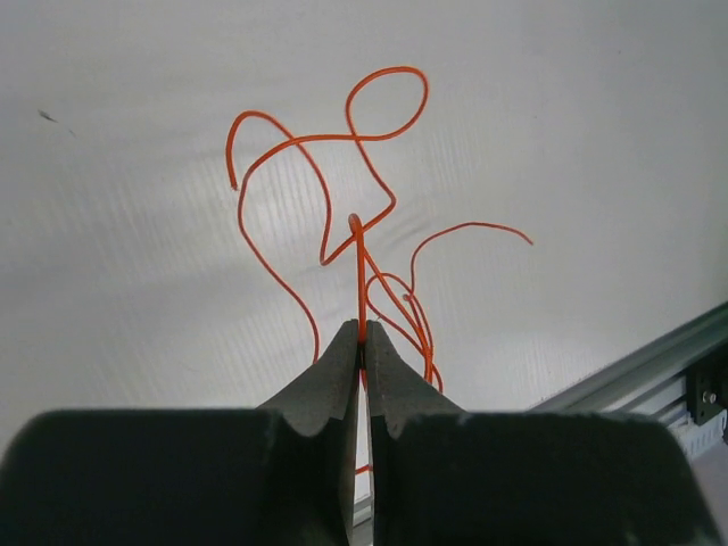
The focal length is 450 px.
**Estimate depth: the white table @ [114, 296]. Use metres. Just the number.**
0.221

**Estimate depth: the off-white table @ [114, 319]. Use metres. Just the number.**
0.223

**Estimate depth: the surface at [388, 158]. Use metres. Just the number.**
0.266

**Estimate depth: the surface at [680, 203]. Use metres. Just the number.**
0.384

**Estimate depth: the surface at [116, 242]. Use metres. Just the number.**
0.217

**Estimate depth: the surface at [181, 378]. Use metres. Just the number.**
0.242

